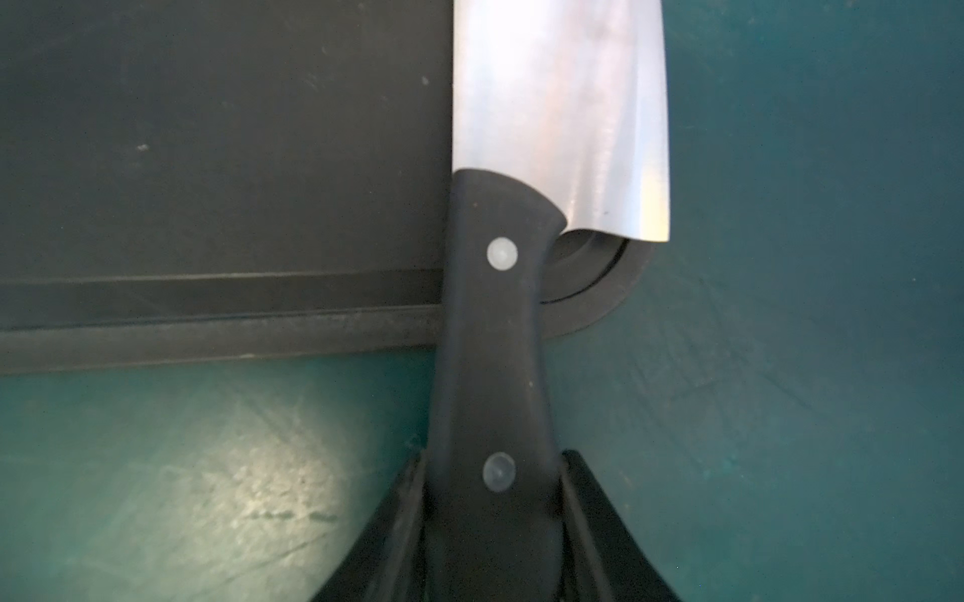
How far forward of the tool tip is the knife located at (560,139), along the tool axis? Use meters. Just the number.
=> 0.055
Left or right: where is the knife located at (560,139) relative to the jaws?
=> right
